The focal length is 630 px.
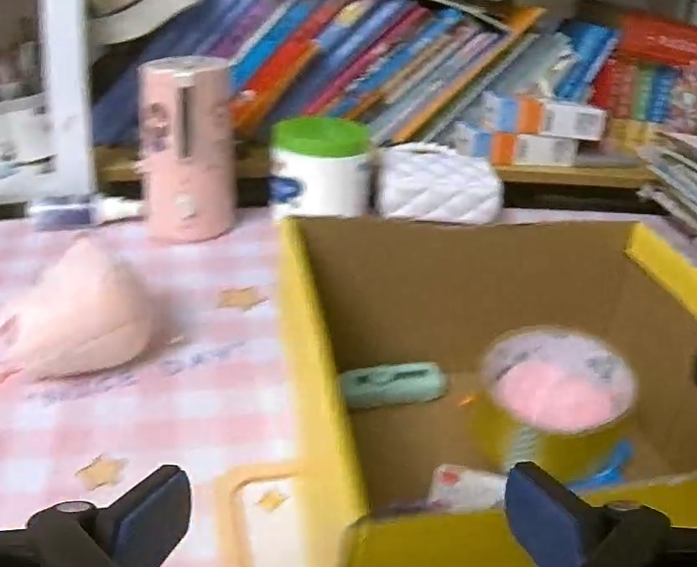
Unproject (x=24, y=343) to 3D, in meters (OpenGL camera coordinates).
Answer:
(-0.201, -0.035, -0.352)

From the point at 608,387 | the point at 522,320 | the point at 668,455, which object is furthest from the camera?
the point at 522,320

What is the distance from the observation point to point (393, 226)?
0.358 m

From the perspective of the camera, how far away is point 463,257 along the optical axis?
37.5 cm

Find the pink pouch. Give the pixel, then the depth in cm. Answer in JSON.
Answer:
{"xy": [80, 324], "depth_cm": 35.7}

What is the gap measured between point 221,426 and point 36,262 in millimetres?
282

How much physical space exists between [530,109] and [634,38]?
0.728ft

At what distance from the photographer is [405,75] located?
702mm

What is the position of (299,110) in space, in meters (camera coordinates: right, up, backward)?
(-0.056, 0.197, -0.693)

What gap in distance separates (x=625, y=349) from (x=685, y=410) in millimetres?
77

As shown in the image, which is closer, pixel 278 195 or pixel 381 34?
pixel 278 195

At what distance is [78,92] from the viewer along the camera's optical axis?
553 mm

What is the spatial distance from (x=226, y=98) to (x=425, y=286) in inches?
10.77

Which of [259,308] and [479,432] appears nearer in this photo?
[479,432]

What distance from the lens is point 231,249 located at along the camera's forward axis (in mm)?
562

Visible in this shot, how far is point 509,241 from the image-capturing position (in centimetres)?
37.6

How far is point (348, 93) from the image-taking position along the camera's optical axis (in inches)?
27.51

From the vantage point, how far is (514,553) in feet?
0.614
